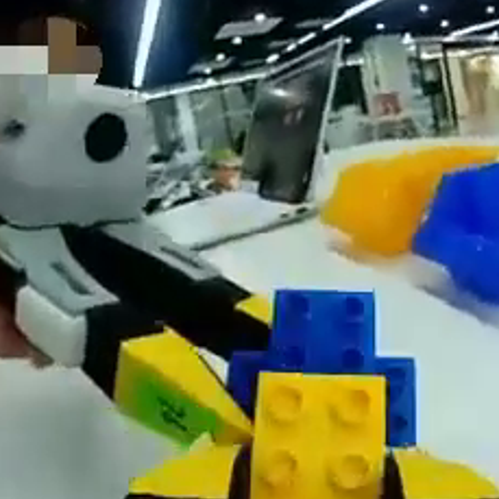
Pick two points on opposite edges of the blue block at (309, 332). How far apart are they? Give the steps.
Real size ≈ 3.0 cm
Opposite edges: (273, 332), (373, 332)
Apparent size = 373 − 273 = 100 px
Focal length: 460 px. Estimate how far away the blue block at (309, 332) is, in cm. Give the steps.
Distance from the camera = focal length × real size / apparent size = 460 × 3.0 / 100 = 13.8 cm
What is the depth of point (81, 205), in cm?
18.7
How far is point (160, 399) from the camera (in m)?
0.128
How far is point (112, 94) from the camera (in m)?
0.183
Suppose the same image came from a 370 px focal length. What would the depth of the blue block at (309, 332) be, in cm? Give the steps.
Distance from the camera = focal length × real size / apparent size = 370 × 3.0 / 100 = 11.1 cm
